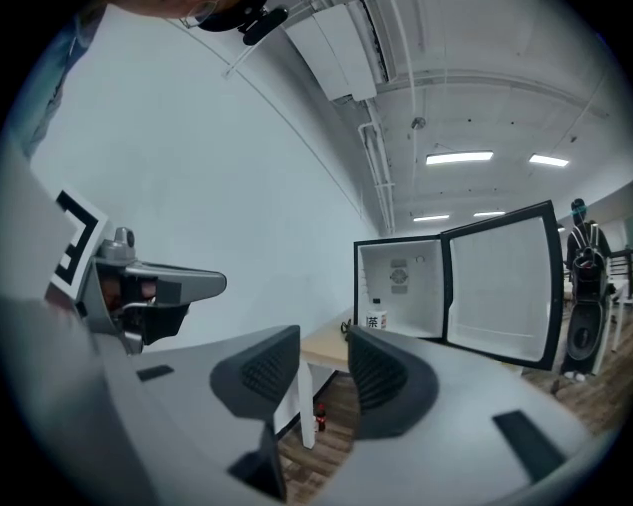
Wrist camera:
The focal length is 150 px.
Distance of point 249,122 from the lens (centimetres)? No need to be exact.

~62 centimetres.

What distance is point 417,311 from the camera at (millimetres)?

~697 millimetres.

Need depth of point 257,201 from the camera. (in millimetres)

~702 millimetres.

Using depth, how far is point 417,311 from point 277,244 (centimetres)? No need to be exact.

~85 centimetres.

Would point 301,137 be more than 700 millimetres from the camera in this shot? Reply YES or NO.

YES.

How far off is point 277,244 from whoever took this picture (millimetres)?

~819 millimetres.

